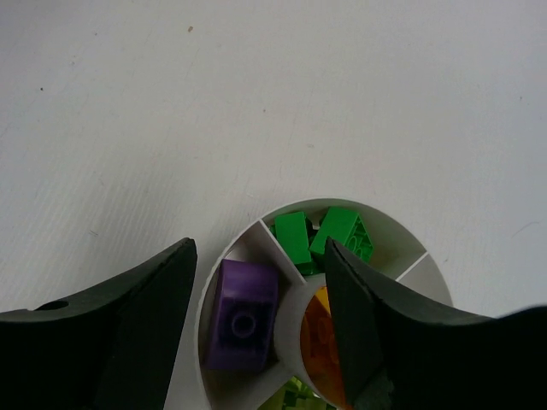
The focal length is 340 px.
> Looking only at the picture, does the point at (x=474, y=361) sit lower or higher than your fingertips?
Lower
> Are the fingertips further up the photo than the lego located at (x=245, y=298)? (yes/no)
Yes
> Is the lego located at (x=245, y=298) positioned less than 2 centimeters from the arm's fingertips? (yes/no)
No
